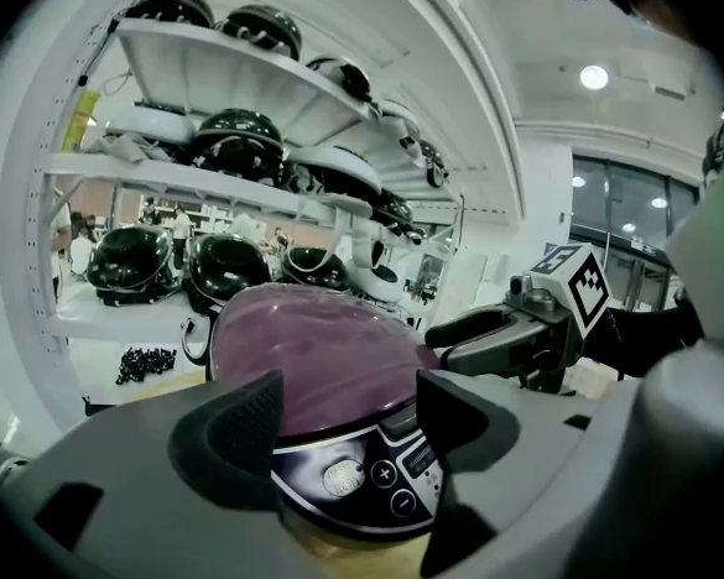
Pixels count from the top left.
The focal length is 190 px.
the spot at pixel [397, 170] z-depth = 39.6 inches
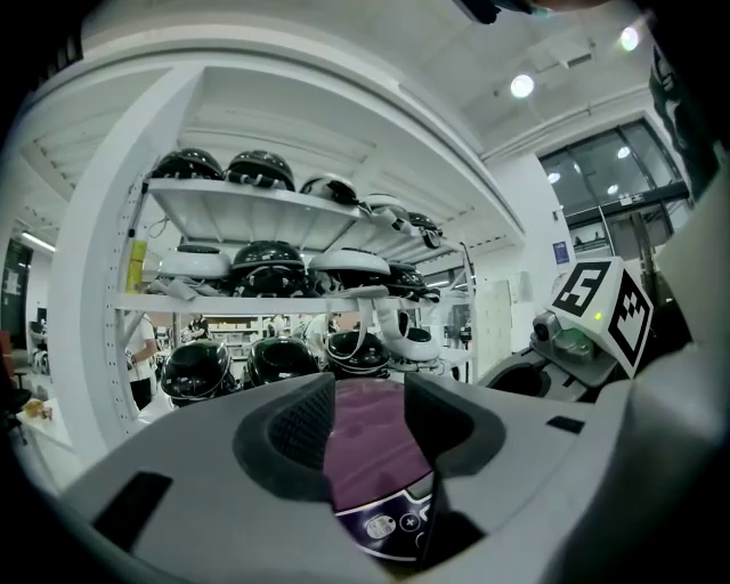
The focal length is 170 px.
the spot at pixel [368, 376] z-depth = 29.1 inches
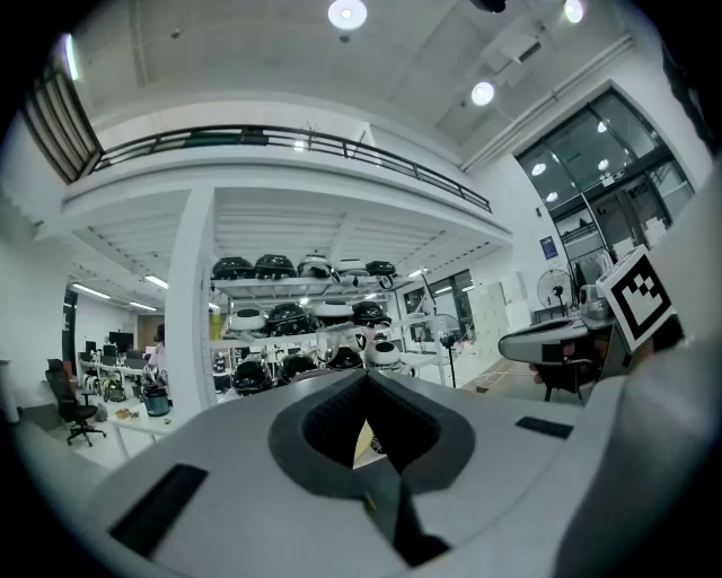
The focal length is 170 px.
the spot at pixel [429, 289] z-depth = 68.5 inches
